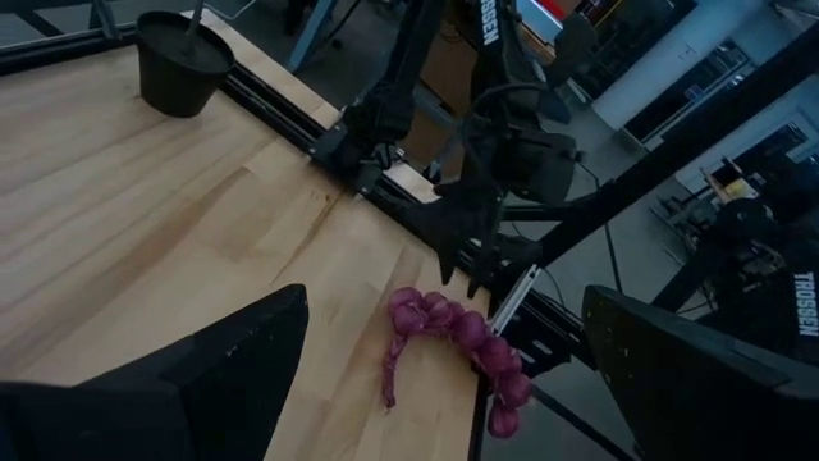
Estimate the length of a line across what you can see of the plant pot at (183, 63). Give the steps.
Real size ≈ 12.2 cm
Edge pixels: (140, 70), (230, 51)
Size in pixels = √((230 − 140)² + (70 − 51)²) = 92 px
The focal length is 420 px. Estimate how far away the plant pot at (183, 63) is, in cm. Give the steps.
Distance = focal length × real size ÷ size in pixels = 420 × 12.2 ÷ 92 = 55.7 cm
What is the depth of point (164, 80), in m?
0.543
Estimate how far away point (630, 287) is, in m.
3.468
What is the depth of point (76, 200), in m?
0.445
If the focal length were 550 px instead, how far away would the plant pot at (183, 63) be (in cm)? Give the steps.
Distance = focal length × real size ÷ size in pixels = 550 × 12.2 ÷ 92 = 72.9 cm
